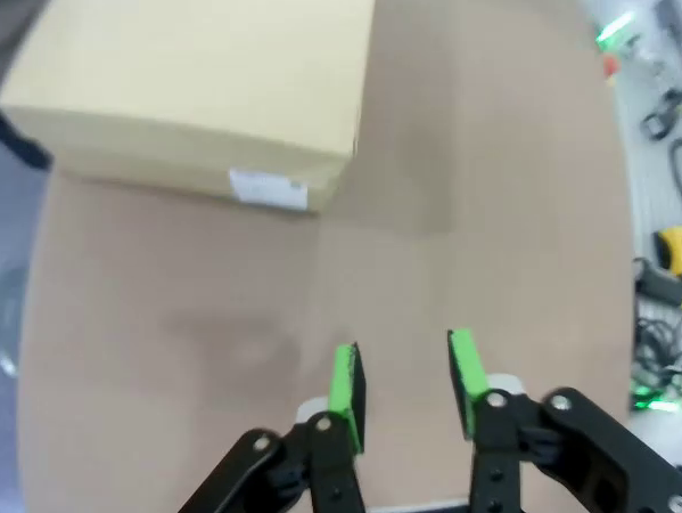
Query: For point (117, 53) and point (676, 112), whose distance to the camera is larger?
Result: point (676, 112)
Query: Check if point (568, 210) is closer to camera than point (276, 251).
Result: no
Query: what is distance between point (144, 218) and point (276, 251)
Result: around 0.111 meters
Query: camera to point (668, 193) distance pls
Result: around 0.607 meters
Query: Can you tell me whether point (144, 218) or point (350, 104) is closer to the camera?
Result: point (350, 104)
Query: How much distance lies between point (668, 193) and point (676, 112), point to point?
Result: around 0.195 meters
